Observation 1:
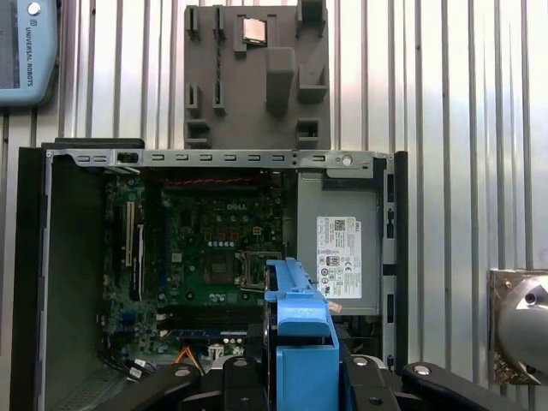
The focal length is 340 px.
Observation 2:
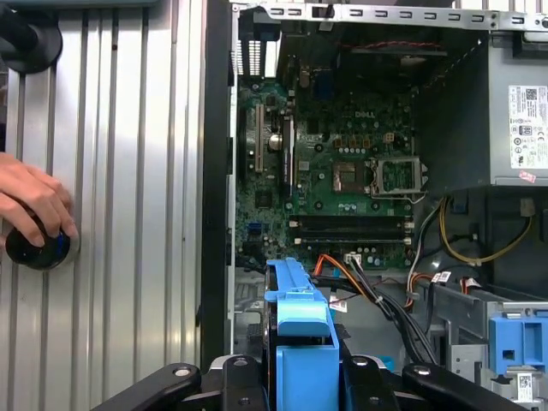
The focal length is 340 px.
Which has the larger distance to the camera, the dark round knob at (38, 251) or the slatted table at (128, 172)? The slatted table
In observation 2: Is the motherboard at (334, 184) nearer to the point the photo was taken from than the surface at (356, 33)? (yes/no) No
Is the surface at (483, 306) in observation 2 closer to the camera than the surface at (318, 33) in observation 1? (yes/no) Yes
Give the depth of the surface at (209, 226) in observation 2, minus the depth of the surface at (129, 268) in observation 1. -0.181 meters
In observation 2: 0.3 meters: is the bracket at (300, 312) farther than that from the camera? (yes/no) No
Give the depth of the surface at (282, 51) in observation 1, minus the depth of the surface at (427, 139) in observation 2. -0.079 meters
